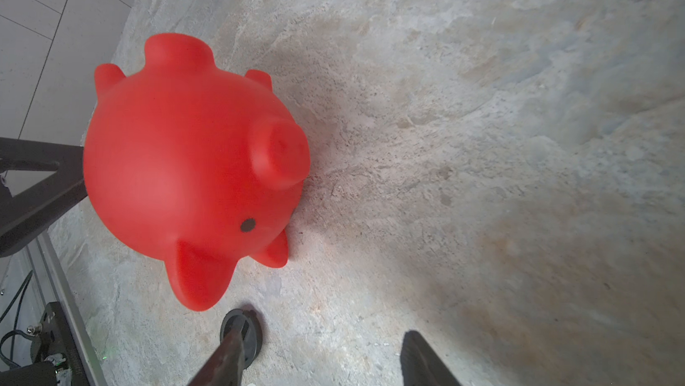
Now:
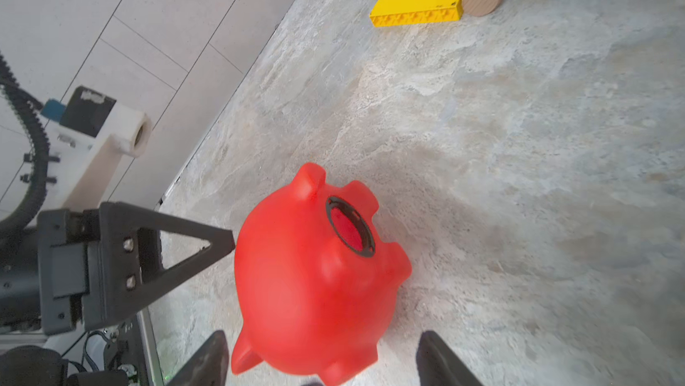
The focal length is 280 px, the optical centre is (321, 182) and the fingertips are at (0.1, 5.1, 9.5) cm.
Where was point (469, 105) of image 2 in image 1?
out of view
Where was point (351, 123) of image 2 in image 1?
[247, 19]
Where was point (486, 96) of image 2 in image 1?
out of view
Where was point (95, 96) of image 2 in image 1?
out of view
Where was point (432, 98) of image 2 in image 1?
out of view
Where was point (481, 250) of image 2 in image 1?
[389, 110]
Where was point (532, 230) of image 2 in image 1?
[437, 71]
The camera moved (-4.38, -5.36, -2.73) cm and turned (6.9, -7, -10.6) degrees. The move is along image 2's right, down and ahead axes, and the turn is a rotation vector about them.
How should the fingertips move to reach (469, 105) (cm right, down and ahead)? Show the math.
In image 1: out of view, so can't triangulate
Estimated depth: about 23.3 cm
Right of the camera: about 12.4 cm
Down from the camera: about -6.0 cm
From the fingertips = (right, down, depth) - fingertips = (12.4, -6.0, 23.3) - (0.1, 5.1, 9.5) = (12.3, -11.1, 13.8) cm
Would the fingertips close on that exact spot? no
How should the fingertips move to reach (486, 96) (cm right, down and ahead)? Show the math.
In image 1: out of view, so can't triangulate
Estimated depth: about 22.8 cm
Right of the camera: about 13.5 cm
Down from the camera: about -6.6 cm
From the fingertips = (right, down, depth) - fingertips = (13.5, -6.6, 22.8) - (0.1, 5.1, 9.5) = (13.4, -11.7, 13.3) cm
Would the fingertips close on that exact spot? no
